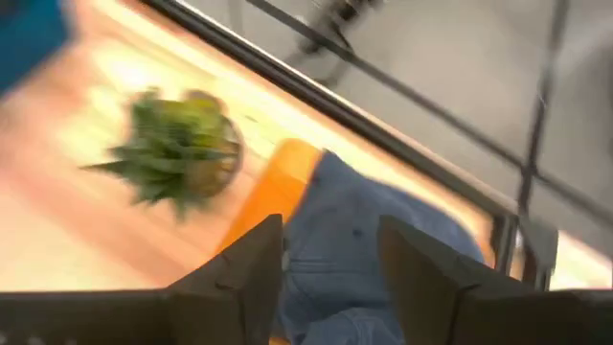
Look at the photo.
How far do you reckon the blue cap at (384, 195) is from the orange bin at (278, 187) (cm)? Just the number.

12.0

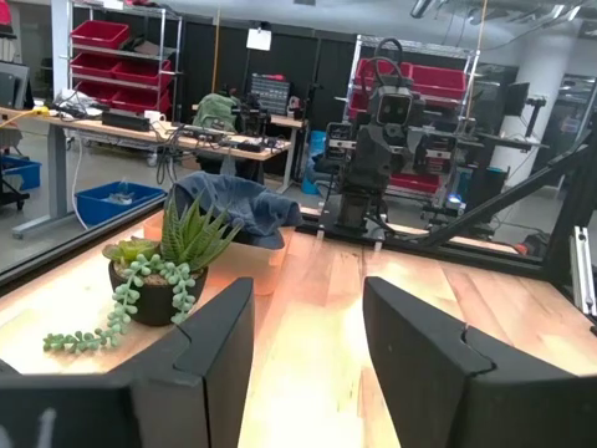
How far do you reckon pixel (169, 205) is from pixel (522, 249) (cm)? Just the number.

67.5

